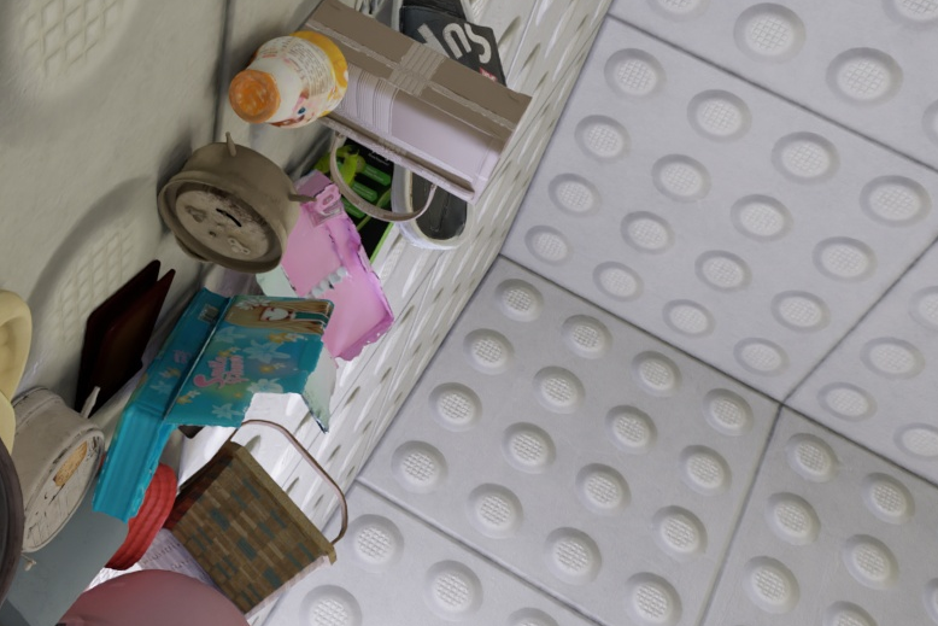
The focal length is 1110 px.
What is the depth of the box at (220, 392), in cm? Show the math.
Opposite edges: (120, 419), (329, 419)
Physical size: about 15.8 cm
Size in pixels = 329 - 120 = 209 px
Distance from the camera = focal length * physical size / size in pixels = 1110 * 15.8 / 209 = 83.9 cm
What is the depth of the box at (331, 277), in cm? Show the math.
Opposite edges: (311, 172), (326, 429)
Physical size: about 24.1 cm
Size in pixels = sqrt((326 - 311)^2 + (429 - 172)^2) = 257 px
Distance from the camera = focal length * physical size / size in pixels = 1110 * 24.1 / 257 = 104.1 cm
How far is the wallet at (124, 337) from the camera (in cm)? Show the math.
Opposite edges: (142, 268), (87, 415)
Physical size: about 11.4 cm
Size in pixels = sqrt((142 - 87)^2 + (415 - 268)^2) = 157 px
Distance from the camera = focal length * physical size / size in pixels = 1110 * 11.4 / 157 = 80.6 cm
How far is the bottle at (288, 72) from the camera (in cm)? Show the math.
Opposite edges: (229, 83), (348, 83)
Physical size: about 8.2 cm
Size in pixels = 348 - 229 = 119 px
Distance from the camera = focal length * physical size / size in pixels = 1110 * 8.2 / 119 = 76.5 cm
